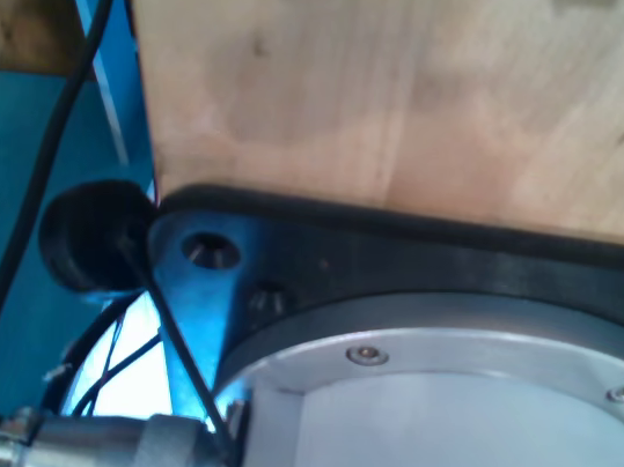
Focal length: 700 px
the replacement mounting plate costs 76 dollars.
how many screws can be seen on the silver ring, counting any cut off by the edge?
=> two
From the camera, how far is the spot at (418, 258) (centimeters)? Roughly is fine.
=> Approximately 13 cm.
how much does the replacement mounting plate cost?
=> it costs 76 dollars.
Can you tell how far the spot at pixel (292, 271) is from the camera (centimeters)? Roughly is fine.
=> Around 13 cm.
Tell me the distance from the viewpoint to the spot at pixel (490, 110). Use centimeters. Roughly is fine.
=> Estimated at 10 cm.
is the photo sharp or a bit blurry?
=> the photo is a bit blurry.
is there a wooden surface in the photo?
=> yes, there is
